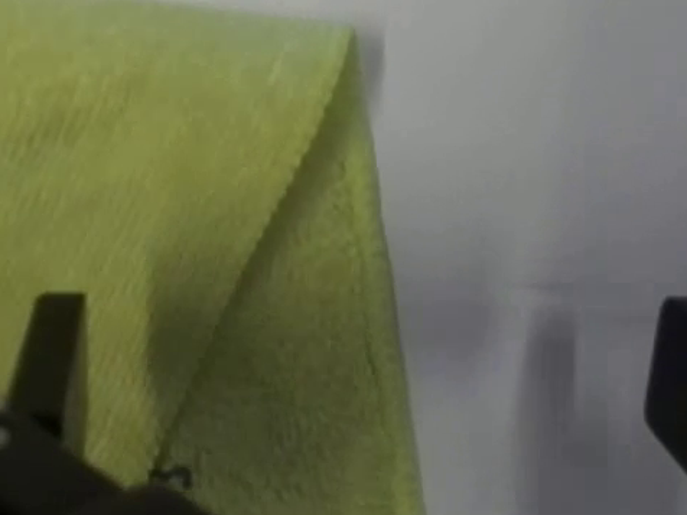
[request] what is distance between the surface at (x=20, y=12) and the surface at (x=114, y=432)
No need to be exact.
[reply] Approximately 8 cm.
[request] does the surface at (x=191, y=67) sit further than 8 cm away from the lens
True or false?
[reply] true
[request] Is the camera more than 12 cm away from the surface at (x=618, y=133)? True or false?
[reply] true
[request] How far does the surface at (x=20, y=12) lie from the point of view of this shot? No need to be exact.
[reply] Its depth is about 17 cm.
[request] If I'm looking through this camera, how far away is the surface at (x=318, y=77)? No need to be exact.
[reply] The surface at (x=318, y=77) sits about 18 cm away.
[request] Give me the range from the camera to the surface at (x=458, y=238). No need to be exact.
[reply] Looks like 20 cm.
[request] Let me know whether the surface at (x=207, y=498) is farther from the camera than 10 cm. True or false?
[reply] true
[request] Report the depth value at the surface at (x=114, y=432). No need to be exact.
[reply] Close to 19 cm.
